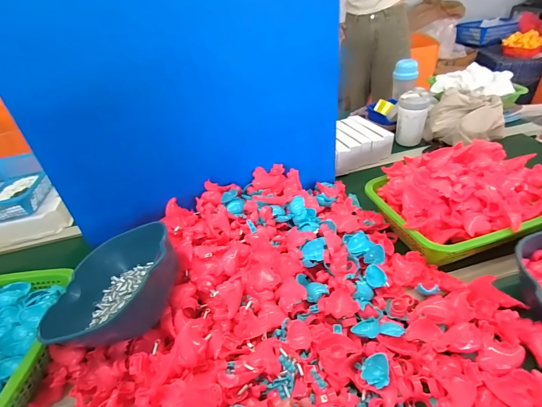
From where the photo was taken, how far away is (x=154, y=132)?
2.322ft

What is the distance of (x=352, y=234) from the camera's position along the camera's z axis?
0.619m

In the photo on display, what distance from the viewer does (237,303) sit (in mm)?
527

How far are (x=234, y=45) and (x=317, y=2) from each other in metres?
0.193

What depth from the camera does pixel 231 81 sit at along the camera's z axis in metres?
0.710

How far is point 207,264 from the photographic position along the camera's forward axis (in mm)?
559

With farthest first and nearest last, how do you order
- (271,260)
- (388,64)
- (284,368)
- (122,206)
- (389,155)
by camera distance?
(388,64), (389,155), (122,206), (271,260), (284,368)

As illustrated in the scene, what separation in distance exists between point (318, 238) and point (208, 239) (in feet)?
0.730

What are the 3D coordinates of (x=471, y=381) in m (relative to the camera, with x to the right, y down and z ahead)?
(0.276, 0.243, 0.420)

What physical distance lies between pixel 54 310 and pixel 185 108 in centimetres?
47.5

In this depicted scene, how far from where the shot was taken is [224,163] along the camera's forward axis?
2.514 ft

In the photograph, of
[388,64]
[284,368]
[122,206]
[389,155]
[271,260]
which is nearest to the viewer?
[284,368]

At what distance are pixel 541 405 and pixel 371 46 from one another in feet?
5.279

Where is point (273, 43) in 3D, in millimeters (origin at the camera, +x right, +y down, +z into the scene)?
(5, -333, 648)

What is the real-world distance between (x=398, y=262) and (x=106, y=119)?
66.5 centimetres

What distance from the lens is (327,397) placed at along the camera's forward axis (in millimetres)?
442

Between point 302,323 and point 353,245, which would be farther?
point 353,245

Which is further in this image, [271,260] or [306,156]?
[306,156]

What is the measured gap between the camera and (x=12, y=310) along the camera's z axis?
0.562m

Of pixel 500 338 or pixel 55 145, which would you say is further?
pixel 55 145

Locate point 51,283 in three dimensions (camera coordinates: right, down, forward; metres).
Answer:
(-0.427, 0.156, 0.616)

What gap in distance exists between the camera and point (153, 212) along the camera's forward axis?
2.370 feet

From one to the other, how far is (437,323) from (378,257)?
156 mm
